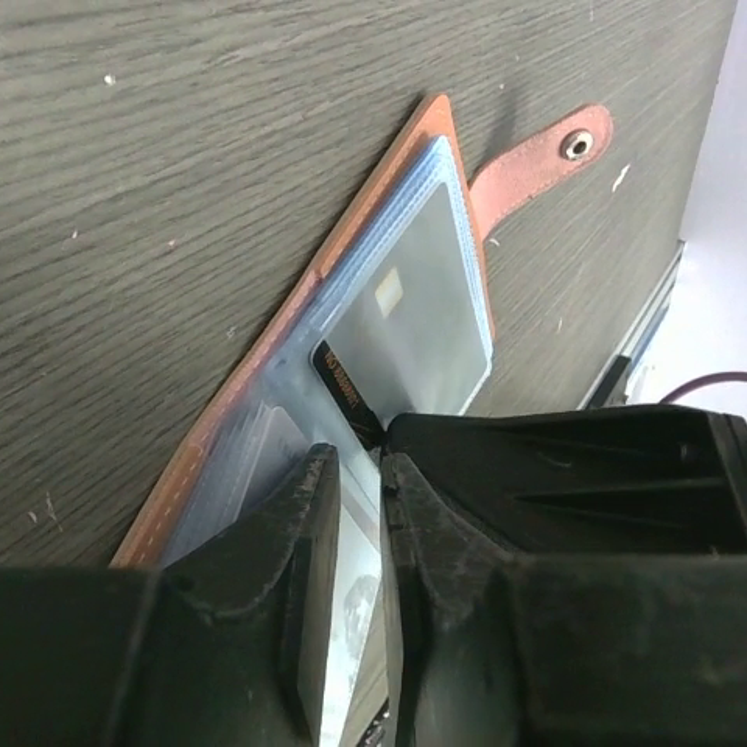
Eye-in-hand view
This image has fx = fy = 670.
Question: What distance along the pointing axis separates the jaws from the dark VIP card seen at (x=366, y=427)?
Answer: 1.4 centimeters

